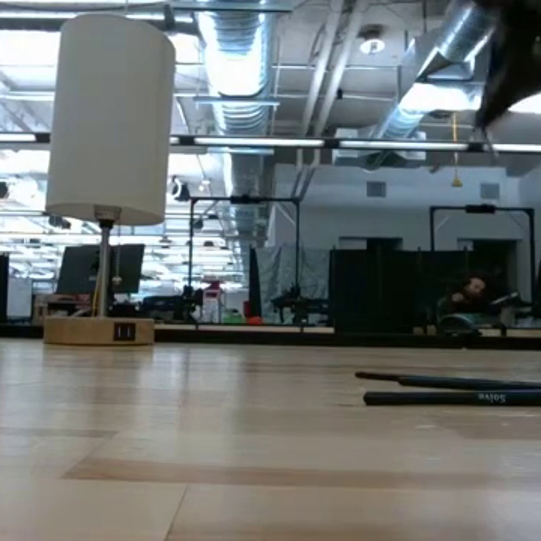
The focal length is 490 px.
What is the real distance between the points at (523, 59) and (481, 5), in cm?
5.6
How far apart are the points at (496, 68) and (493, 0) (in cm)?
7.1
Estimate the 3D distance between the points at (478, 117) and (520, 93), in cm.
3.6
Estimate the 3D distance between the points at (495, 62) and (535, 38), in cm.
4.0
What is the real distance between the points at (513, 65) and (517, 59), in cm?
0.5
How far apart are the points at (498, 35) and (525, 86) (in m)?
0.047
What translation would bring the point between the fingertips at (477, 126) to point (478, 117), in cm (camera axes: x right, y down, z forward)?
-0.4, -0.5, -1.1
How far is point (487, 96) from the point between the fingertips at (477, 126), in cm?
2.9
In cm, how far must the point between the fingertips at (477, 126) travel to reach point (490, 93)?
3.4
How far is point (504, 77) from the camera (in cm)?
38.8
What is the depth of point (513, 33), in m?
0.370
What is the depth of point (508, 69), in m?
0.383
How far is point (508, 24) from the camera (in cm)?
37.5
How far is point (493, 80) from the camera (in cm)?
40.7
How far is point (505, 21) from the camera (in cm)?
37.6
